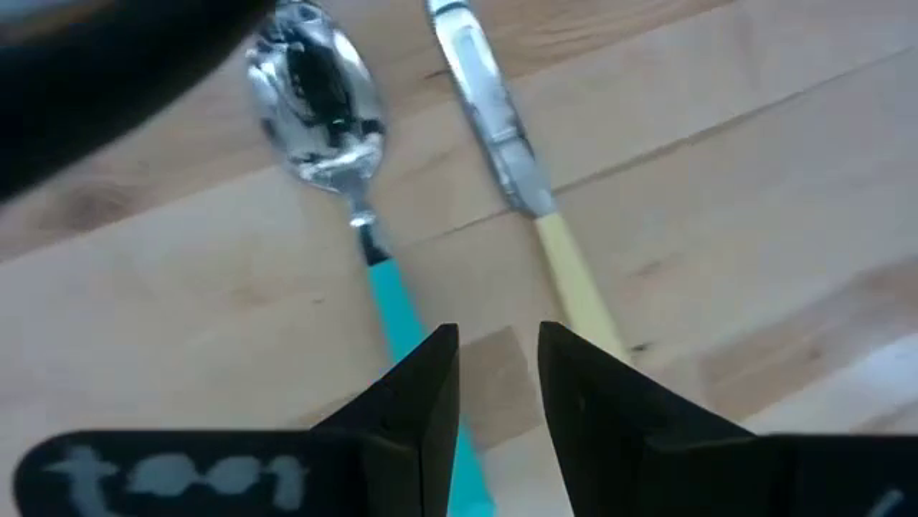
Operator: If this image were projected onto a thin translucent screen, which side of the teal-handled spoon at (376,280) would the yellow-handled knife at (552,259) seem to be on, left or right, to someone standing beside the projector?
(a) left (b) right
Robot: (b) right
Operator: Suppose I rotate this shot 90° counterclockwise to make it portrait. Will the yellow-handled knife at (552,259) sit higher or lower in the frame than the teal-handled spoon at (376,280)?
(a) higher (b) lower
Robot: (a) higher
